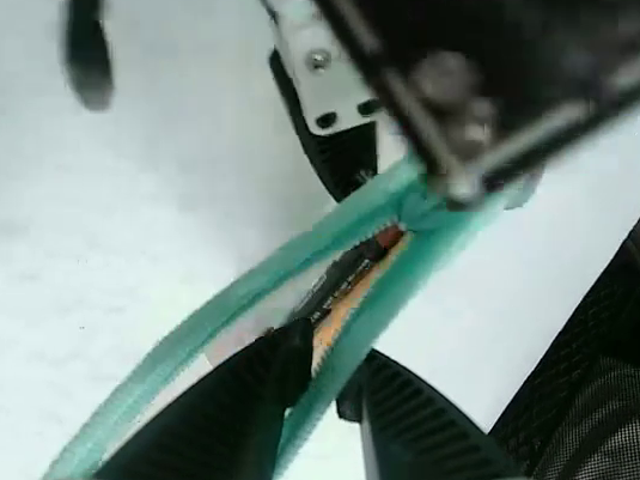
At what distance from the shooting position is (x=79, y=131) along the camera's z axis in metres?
0.251

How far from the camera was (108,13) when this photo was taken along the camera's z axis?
239 millimetres

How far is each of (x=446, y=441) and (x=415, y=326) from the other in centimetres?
32.4

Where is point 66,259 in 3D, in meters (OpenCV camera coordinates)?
(-0.124, 0.009, 0.270)

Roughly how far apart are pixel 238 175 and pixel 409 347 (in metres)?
0.205

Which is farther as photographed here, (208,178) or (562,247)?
(562,247)

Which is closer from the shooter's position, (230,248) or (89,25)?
(89,25)

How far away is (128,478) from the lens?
0.083 meters

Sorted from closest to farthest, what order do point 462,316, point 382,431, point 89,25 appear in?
point 382,431, point 89,25, point 462,316

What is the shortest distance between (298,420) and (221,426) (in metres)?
0.034

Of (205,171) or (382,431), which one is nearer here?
(382,431)

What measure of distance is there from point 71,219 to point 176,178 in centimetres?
5.3

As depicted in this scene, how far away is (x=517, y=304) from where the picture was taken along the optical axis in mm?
462

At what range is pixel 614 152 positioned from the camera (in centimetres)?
44.6

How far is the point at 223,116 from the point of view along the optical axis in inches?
11.00

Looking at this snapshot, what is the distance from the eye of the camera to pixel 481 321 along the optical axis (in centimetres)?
44.8

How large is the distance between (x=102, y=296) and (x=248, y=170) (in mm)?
100

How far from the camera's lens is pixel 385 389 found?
0.364 ft

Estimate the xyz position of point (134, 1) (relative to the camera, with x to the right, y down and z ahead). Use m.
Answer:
(-0.081, -0.104, 0.242)

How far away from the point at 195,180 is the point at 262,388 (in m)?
0.194

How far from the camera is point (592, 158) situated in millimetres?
436

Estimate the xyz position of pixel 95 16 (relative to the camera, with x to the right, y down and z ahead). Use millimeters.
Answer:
(-96, -95, 237)

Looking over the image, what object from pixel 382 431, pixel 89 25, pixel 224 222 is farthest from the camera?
pixel 224 222
